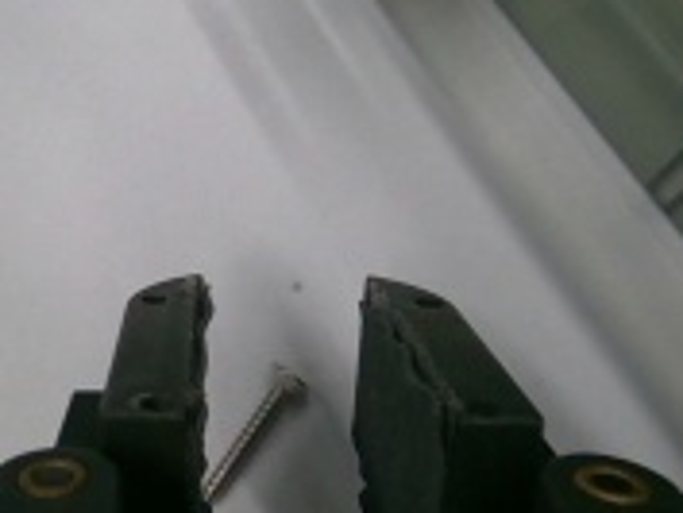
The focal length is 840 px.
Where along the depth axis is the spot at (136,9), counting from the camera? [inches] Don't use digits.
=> six inches
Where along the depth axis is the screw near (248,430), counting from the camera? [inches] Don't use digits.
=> five inches
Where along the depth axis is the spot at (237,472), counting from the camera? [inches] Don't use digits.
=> five inches
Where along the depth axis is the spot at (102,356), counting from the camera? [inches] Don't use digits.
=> five inches
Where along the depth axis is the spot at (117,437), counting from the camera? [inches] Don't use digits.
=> three inches
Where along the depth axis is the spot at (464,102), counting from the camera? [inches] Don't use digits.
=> six inches
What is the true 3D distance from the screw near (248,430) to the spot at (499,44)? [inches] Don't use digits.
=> three inches
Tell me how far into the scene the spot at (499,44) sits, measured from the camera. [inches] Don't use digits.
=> six inches
